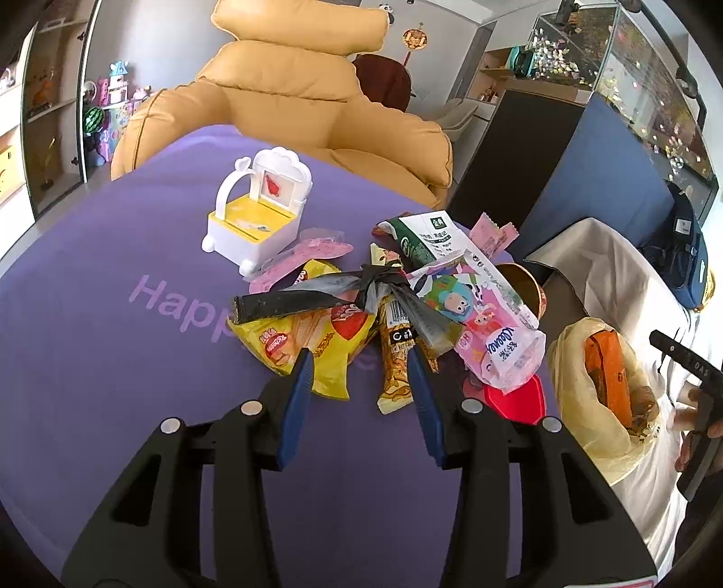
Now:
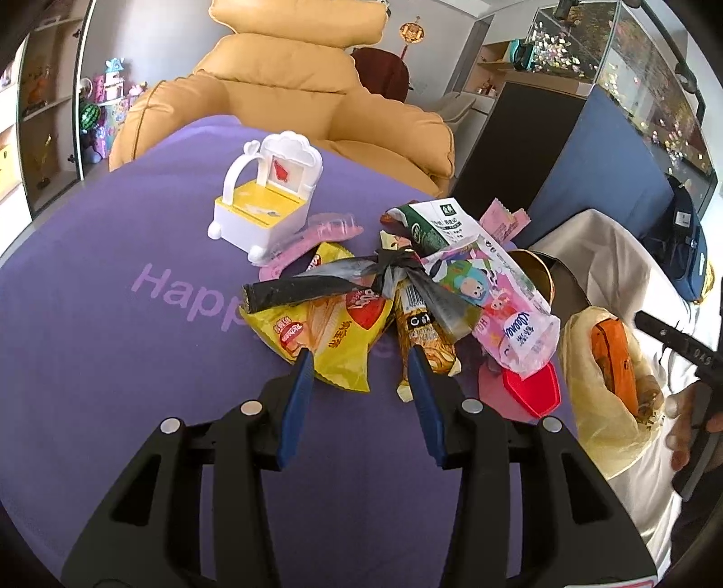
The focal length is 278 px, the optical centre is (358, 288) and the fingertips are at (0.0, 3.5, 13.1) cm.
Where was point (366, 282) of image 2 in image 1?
[349, 297]
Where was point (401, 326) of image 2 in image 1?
[384, 340]
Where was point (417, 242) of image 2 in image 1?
[406, 255]
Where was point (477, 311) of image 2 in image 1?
[459, 327]
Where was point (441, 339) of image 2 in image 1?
[425, 352]
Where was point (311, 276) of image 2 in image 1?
[297, 290]
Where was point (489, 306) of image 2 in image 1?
[472, 321]
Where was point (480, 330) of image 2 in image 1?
[461, 346]
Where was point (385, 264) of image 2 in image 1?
[369, 280]
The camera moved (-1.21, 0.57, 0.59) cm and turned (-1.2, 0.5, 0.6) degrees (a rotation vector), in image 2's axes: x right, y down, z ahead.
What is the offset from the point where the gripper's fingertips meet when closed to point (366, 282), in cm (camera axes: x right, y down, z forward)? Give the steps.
Match in image 1: (349, 297)
Lens distortion: small
With the camera's turn undone = (349, 297) rotated by (1.2, -0.5, -0.6) degrees = (347, 291)
Disparity in x = 347 - 366 = -19 px
Pixels from centre = 347 - 358 = -11 px
Depth = (focal length * move right - pixels from centre * move ahead) / disparity = (278 * (-1.21) - (-11) * 0.59) / (-19) = (-336.38 - (-6.49)) / (-19) = -329.89 / (-19) = 17.4 cm
Right of the camera = (x - centre x) * depth / focal length = (366 - 358) * 17.4 / 278 = 0.5 cm
Down from the camera = (y - centre y) * depth / focal length = (282 - 288) * 17.4 / 278 = -0.4 cm
From the fingertips = (right, down, depth) - fingertips = (0.5, -0.4, 17.4) - (0.0, 3.5, 13.1) = (0.5, -3.9, 4.3) cm
Between the fingers? no
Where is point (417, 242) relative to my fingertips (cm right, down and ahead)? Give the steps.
Match in image 1: (406, 255)
Lens distortion: too large to triangulate
Depth ~ 23.6 cm
Right of the camera ~ 5.1 cm
Down from the camera ~ -4.1 cm
From the fingertips = (right, down, depth) - fingertips = (5.1, -4.1, 23.6) - (0.0, 3.5, 13.1) = (5.1, -7.6, 10.5) cm
Between the fingers? no
